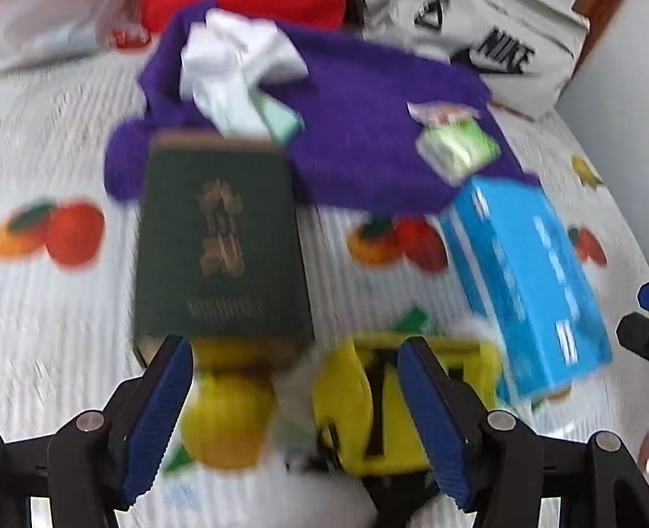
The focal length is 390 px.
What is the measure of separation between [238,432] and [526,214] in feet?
0.783

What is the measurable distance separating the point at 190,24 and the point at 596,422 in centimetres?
51.3

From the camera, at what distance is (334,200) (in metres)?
0.273

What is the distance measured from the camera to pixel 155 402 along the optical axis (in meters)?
0.081

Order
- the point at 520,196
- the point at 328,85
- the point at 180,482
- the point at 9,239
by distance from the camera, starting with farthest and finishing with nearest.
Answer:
the point at 328,85
the point at 520,196
the point at 9,239
the point at 180,482

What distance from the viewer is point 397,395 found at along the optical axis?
0.197 meters

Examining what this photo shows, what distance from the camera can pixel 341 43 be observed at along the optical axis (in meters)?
0.367

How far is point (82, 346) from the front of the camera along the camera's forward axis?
18.4 centimetres

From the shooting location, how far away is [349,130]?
0.331 metres

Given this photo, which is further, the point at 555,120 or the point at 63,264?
the point at 555,120

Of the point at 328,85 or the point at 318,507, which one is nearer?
the point at 318,507

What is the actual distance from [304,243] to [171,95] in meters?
0.157

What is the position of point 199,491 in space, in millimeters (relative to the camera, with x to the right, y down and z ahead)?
(-60, 116, 167)

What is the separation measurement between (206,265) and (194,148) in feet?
0.235

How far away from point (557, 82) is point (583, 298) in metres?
0.377

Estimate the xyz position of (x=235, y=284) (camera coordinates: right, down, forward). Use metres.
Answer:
(-0.038, 0.009, 0.164)

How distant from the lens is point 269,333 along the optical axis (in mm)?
159

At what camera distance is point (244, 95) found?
249 millimetres

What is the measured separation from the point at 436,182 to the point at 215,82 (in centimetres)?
17.4

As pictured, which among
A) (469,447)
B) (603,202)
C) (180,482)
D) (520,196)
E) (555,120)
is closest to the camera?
(469,447)

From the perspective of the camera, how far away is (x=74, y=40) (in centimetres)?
26.4

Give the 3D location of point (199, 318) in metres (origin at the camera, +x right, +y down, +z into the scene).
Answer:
(-0.050, 0.022, 0.153)

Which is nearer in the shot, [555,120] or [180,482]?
[180,482]
